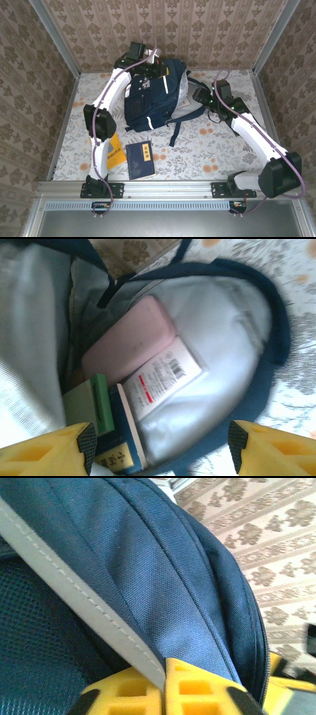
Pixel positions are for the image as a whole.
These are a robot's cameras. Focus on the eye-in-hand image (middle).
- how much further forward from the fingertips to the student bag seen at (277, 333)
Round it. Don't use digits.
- Eighteen centimetres.
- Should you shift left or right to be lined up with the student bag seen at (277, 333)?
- Right.
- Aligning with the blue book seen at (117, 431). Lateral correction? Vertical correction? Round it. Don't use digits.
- Left: six centimetres / down: fourteen centimetres.
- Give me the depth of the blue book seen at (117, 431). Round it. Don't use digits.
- Twenty-eight centimetres.
